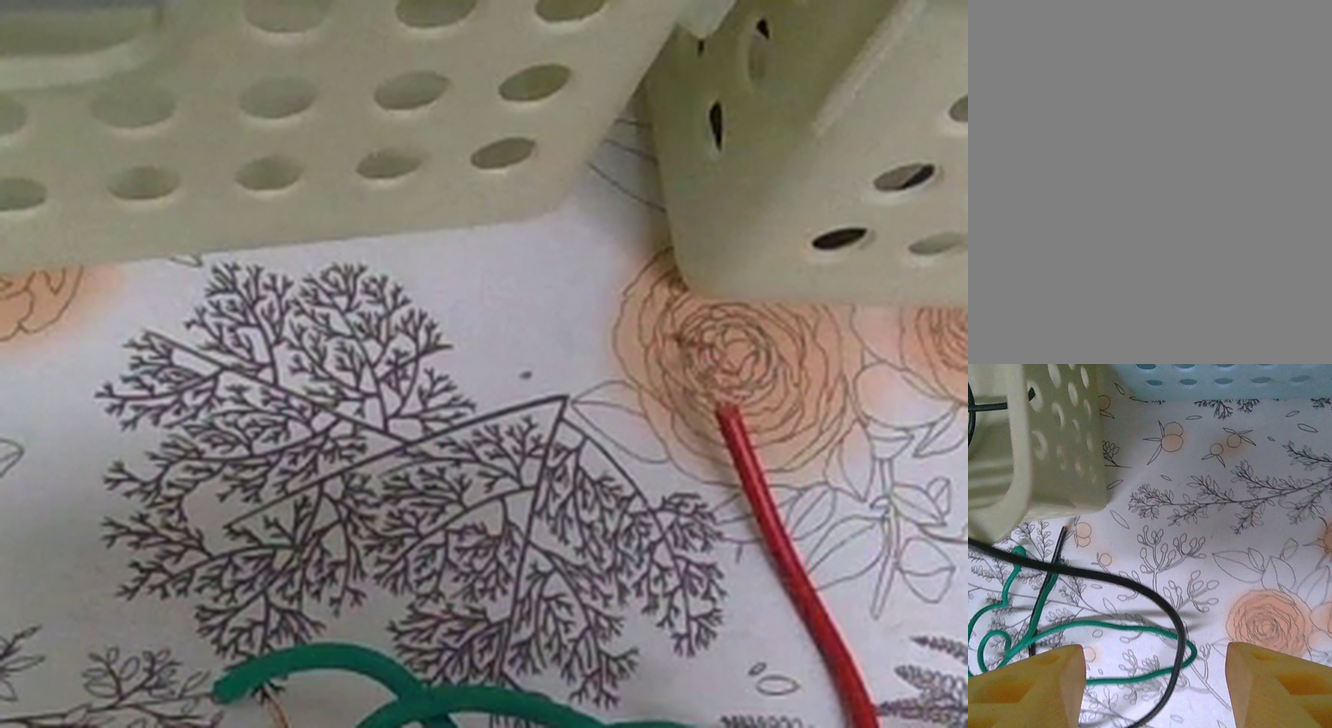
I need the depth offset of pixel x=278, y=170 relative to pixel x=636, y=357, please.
-2.7 centimetres
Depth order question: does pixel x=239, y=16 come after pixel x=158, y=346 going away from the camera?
no
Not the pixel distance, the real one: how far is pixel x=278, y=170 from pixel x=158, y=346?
3.0 centimetres
